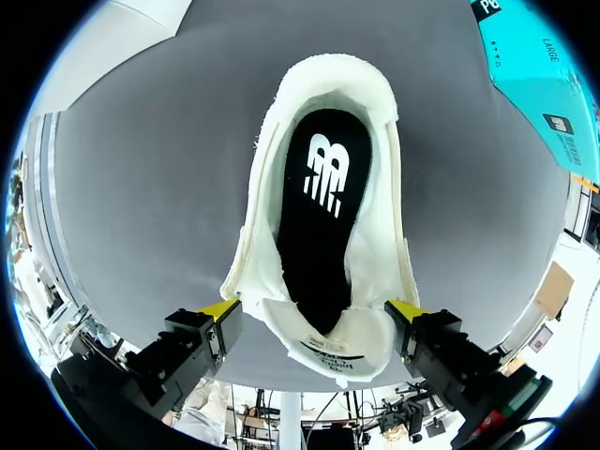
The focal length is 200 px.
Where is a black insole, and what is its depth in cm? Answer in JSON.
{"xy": [323, 216], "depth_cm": 14.7}
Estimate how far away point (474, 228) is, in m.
0.20
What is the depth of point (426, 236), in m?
0.20
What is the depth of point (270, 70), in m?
0.13
